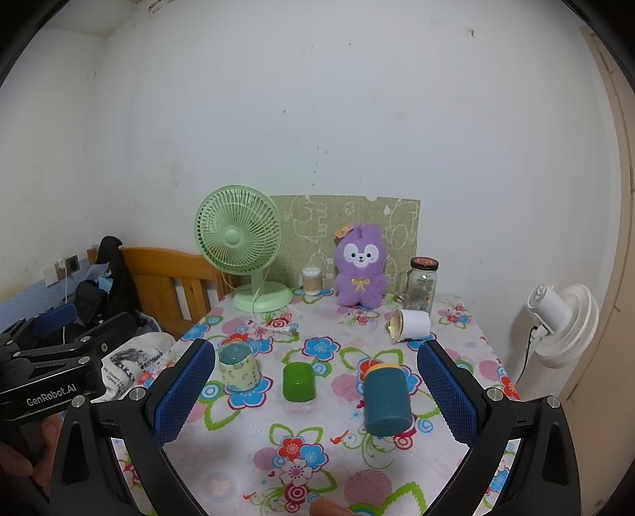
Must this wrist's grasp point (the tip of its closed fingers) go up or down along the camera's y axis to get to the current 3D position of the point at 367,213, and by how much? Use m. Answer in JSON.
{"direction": "up", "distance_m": 0.199}

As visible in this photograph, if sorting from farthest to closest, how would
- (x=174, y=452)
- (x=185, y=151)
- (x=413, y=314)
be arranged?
(x=185, y=151), (x=413, y=314), (x=174, y=452)

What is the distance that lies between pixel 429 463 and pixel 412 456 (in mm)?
27

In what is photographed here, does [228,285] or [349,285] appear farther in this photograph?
[228,285]

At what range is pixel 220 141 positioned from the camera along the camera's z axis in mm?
649

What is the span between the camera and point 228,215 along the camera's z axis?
51.2 cm

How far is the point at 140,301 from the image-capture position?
902 millimetres

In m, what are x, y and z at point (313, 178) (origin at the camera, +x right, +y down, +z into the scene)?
(-0.007, -0.263, 0.655)

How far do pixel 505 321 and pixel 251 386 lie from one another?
33.47 inches

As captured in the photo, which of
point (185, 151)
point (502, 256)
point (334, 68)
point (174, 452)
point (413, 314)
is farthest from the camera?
point (185, 151)

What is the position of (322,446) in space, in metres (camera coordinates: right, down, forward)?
(0.009, 0.236, 0.269)

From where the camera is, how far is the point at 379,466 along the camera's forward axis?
0.754ft

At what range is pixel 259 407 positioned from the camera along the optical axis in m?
0.334

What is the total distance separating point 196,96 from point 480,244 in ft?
3.410

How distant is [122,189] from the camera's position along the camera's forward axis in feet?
2.506

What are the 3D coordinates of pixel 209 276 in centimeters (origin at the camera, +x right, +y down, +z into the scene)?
(-35.9, 1.6, 77.5)

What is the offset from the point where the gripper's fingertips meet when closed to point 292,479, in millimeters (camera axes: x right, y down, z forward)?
(-30, 219, 90)

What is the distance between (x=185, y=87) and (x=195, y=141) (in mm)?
240

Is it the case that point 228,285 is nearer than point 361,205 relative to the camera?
No

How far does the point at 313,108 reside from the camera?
58.1cm

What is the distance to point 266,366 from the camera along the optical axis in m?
0.427

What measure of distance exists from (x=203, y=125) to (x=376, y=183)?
58.4 centimetres

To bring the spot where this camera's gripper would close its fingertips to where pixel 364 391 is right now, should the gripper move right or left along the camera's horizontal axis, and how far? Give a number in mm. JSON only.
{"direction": "right", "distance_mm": 72}

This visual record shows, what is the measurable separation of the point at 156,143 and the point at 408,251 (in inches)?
37.59

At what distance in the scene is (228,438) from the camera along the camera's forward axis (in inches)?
10.69

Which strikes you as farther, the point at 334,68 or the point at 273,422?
the point at 334,68

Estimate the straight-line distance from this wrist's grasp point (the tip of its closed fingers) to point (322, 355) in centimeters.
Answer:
35.5
